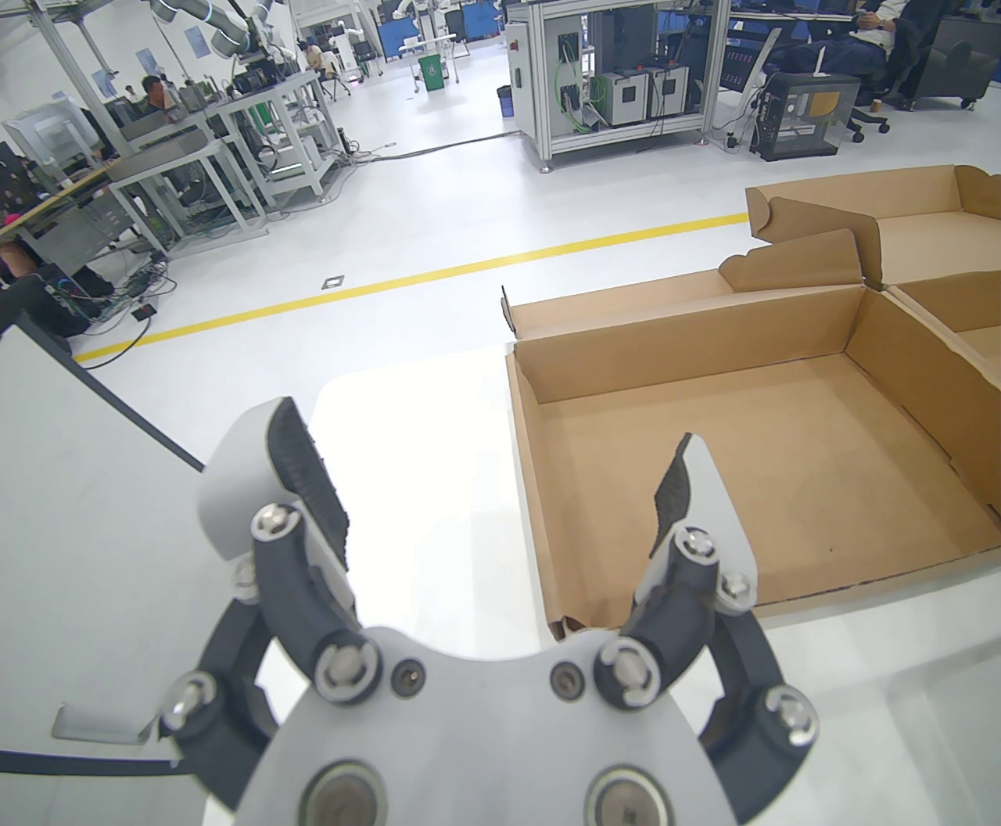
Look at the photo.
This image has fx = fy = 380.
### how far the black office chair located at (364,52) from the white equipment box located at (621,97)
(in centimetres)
559.2cm

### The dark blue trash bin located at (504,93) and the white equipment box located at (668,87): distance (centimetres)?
209.6cm

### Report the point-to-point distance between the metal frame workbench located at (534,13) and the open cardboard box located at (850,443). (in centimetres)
295.2cm

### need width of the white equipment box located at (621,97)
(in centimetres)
37.9cm

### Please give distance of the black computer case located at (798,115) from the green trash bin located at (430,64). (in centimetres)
494.2cm

